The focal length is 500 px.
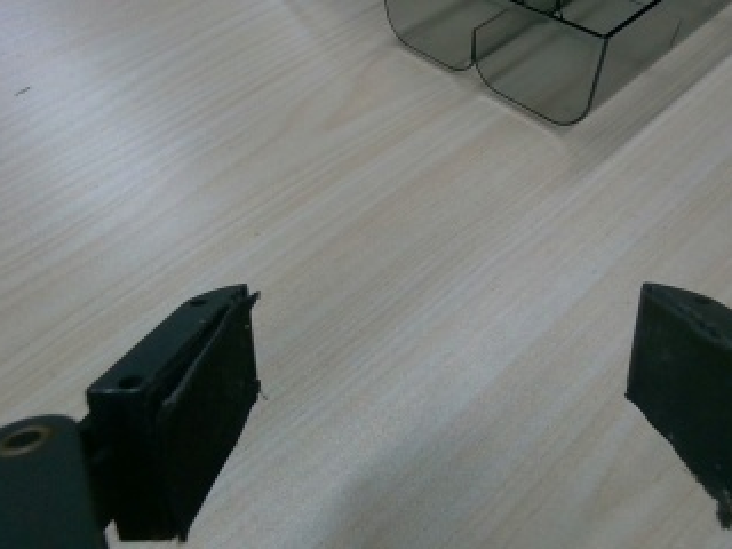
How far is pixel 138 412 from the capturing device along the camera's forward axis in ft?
0.207

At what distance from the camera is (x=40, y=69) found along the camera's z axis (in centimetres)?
28.0

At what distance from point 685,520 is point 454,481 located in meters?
0.058

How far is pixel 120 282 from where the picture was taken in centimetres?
18.6

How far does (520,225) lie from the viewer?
0.178 metres

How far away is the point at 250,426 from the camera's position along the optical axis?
0.485ft

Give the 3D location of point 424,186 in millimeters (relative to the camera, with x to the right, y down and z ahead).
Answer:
(23, -35, 195)

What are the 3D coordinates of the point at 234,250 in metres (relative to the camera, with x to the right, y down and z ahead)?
(-0.048, -0.009, 0.188)

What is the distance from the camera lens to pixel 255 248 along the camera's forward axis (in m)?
0.187

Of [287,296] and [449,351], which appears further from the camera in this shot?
[287,296]

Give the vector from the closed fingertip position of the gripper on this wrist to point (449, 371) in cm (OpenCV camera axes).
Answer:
(0.6, 2.3, 3.8)

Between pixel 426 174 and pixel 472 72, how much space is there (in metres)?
0.073

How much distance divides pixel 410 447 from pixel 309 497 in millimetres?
30

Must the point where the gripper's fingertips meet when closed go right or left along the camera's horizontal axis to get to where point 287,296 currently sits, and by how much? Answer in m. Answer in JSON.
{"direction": "left", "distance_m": 0.046}

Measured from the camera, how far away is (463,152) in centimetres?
20.4

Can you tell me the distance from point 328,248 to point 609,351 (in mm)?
101

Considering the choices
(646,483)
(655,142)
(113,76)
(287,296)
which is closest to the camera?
(646,483)

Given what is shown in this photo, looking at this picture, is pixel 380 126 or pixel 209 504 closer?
pixel 209 504

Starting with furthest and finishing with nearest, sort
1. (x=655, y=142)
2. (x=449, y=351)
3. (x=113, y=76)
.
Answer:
(x=113, y=76)
(x=655, y=142)
(x=449, y=351)

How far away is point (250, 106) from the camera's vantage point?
23.9cm

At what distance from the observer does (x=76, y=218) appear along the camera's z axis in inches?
8.18

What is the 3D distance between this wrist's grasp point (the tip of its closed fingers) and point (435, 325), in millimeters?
49

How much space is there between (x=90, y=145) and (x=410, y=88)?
150mm

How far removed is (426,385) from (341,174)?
0.097 m

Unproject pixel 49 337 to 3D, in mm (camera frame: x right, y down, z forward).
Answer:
(-107, 21, 175)

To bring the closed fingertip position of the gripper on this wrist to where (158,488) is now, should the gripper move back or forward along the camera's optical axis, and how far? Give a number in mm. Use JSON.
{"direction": "back", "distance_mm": 45}
